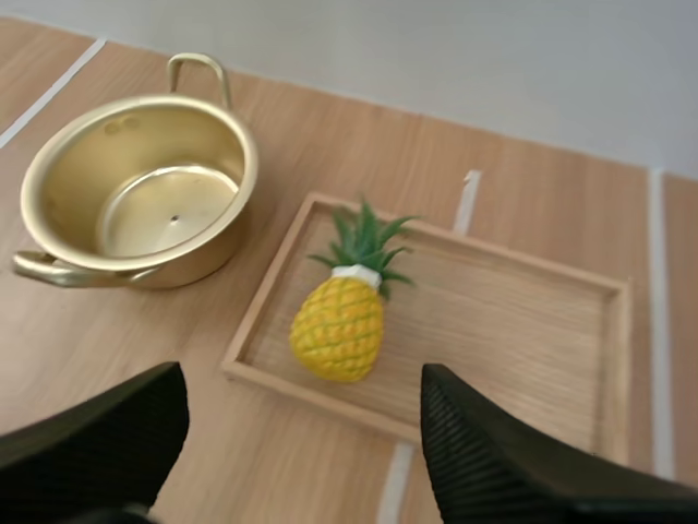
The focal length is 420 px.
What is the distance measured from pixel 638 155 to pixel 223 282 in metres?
0.396

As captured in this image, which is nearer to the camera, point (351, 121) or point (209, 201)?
point (209, 201)

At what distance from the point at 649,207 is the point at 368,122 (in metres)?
0.273

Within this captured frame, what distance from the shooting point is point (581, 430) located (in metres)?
0.280

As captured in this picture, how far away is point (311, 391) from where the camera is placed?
0.279 metres

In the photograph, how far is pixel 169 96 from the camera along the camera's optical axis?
331mm

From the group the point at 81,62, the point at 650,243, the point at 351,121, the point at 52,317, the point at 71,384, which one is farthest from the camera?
the point at 81,62

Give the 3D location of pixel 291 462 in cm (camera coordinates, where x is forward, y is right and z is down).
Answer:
(27.2, -3.9, 12.7)

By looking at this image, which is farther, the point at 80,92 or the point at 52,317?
the point at 80,92

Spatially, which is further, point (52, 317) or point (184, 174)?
point (184, 174)

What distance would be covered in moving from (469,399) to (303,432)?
21.5 cm

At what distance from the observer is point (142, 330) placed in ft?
1.043

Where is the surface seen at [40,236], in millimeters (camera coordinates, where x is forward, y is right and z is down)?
(273, -203, -20)

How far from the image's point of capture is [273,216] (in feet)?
1.213

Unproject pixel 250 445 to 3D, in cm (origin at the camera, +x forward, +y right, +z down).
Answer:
(27.7, -6.7, 11.8)

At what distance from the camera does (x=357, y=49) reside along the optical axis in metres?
0.397

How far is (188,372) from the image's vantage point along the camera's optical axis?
302 mm

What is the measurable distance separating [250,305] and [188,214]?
0.117 m

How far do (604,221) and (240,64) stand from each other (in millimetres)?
397

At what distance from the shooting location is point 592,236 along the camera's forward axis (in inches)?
14.27

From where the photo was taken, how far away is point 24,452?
2.50 inches

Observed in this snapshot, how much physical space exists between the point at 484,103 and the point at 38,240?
38.1 centimetres

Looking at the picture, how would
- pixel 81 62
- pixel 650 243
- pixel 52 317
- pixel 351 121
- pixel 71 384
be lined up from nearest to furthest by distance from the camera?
pixel 71 384, pixel 52 317, pixel 650 243, pixel 351 121, pixel 81 62
